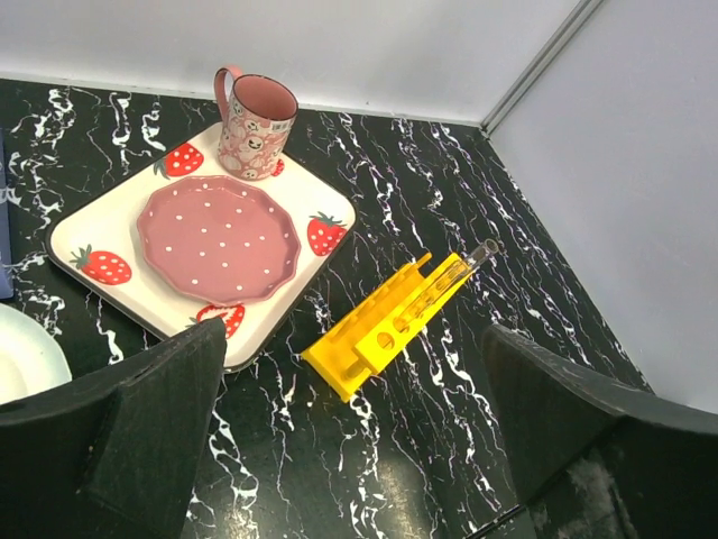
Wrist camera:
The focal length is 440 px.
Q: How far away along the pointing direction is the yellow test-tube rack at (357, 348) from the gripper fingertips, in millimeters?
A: Roughly 157 mm.
